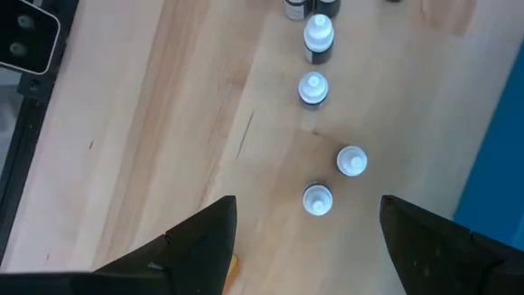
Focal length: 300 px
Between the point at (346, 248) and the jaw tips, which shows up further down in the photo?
the point at (346, 248)
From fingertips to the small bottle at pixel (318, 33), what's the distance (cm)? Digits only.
10.8
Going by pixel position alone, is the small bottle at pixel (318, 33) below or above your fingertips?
above
